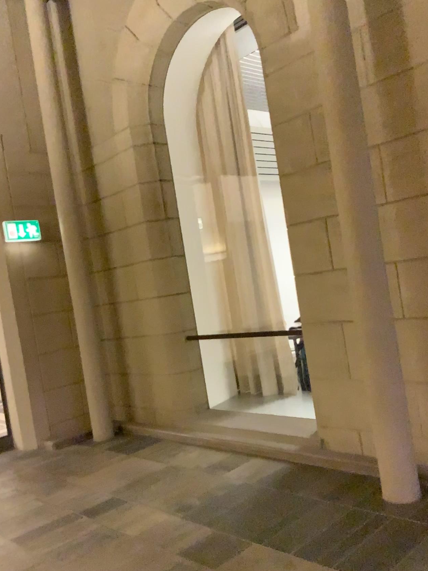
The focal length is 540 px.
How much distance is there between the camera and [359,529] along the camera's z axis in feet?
9.32

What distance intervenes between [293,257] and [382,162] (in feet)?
3.35

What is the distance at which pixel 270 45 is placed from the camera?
4152 mm

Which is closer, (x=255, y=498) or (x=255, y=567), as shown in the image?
(x=255, y=567)

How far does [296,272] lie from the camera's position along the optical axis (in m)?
4.26

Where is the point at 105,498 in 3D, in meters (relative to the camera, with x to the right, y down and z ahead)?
(-0.77, 1.51, 3.84)

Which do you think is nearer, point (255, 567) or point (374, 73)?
point (255, 567)

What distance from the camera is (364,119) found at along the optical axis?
10.6ft

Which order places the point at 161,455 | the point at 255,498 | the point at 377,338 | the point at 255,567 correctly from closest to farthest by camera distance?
1. the point at 255,567
2. the point at 377,338
3. the point at 255,498
4. the point at 161,455

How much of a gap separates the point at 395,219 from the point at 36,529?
3.09 meters

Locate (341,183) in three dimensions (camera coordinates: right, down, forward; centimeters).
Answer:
(74, -59, 315)

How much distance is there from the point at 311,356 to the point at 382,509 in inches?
54.3

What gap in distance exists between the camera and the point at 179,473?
4.15 metres

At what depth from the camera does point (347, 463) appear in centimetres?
372

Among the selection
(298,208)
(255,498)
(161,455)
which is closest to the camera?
(255,498)

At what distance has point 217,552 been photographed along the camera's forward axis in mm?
2856

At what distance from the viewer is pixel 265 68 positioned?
421cm

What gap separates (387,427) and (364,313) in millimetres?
677

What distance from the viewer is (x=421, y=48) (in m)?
3.30

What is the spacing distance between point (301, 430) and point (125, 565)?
201 centimetres

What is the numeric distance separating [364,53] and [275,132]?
35.0 inches

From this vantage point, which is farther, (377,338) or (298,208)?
(298,208)

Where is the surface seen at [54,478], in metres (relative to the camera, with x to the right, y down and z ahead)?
(-1.30, 1.57, 4.43)
